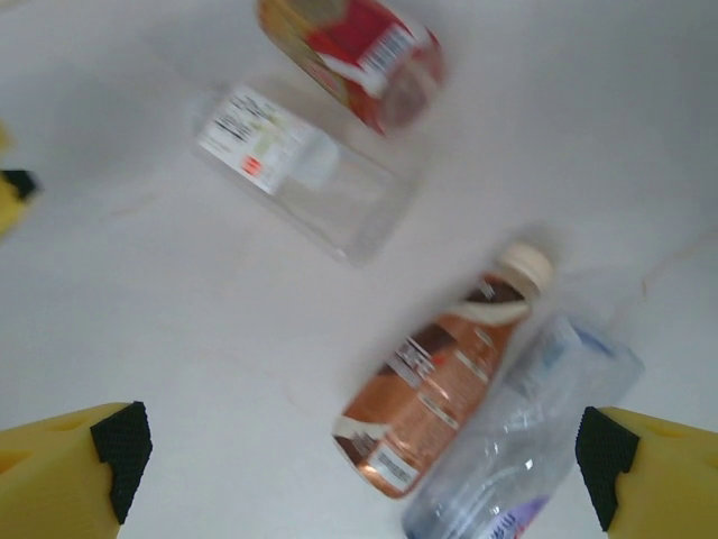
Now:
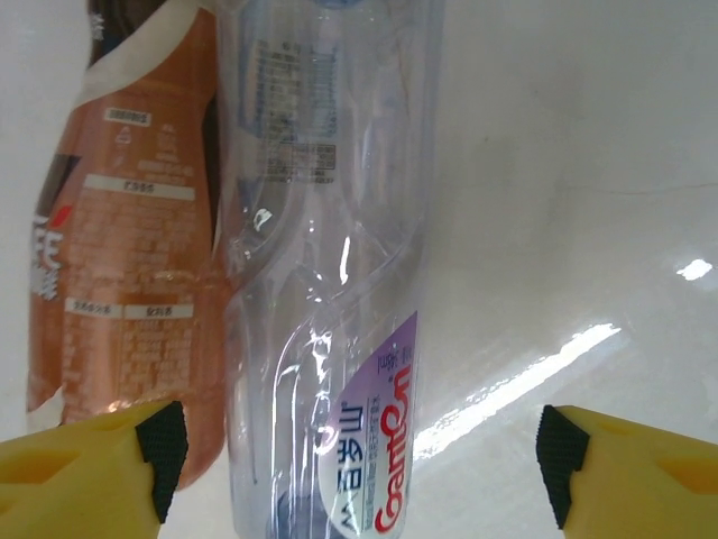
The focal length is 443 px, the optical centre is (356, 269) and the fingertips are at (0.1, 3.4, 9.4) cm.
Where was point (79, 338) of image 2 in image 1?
[416, 412]
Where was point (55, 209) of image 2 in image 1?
[436, 354]
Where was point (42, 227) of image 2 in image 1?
[423, 355]
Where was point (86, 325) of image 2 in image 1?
[424, 410]
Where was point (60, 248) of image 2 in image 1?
[430, 372]
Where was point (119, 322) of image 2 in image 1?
[436, 416]
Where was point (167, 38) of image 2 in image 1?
[512, 316]
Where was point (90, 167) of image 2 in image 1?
[459, 347]
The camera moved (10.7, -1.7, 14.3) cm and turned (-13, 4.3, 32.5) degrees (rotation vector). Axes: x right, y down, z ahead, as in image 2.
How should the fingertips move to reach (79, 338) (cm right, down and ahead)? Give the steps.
In image 1: (416, 412)
Lens distortion: small
With the camera's turn undone = (416, 412) rotated by (13, -4.3, -32.5) degrees = (419, 269)
Shift in x = 419 − 79 = 340 px
Pixels from centre = 419 − 356 = 63 px
Depth = (focal length × move right − pixels from centre × move ahead) / shift = (443 × 10.7 − 63 × 14.3) / 340 = (4740.1 − 900.9) / 340 = 3839.2 / 340 = 11.3 cm
Right of the camera = (x − centre x) × depth / focal length = (79 − 356) × 11.3 / 443 = -7.1 cm
Down from the camera = (y − centre y) × depth / focal length = (338 − 269) × 11.3 / 443 = 1.8 cm
From the fingertips = (right, down, depth) − fingertips = (-7.1, 1.8, 11.3) − (0.1, 3.4, 9.4) = (-7.2, -1.6, 1.9) cm
Is that point where the fingertips would close? no
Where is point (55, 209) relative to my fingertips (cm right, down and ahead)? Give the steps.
In image 1: (436, 354)
Lens distortion: small
With the camera's turn undone = (436, 354) rotated by (13, -4.3, -32.5) degrees = (408, 211)
Shift in x = 408 − 55 = 353 px
Pixels from centre = 408 − 356 = 52 px
Depth = (focal length × move right − pixels from centre × move ahead) / shift = (443 × 10.7 − 52 × 14.3) / 353 = (4740.1 − 743.6) / 353 = 3996.5 / 353 = 11.3 cm
Right of the camera = (x − centre x) × depth / focal length = (55 − 356) × 11.3 / 443 = -7.7 cm
Down from the camera = (y − centre y) × depth / focal length = (209 − 269) × 11.3 / 443 = -1.5 cm
From the fingertips = (right, down, depth) − fingertips = (-7.7, -1.5, 11.3) − (0.1, 3.4, 9.4) = (-7.8, -4.9, 1.9) cm
Is that point where the fingertips would close? no
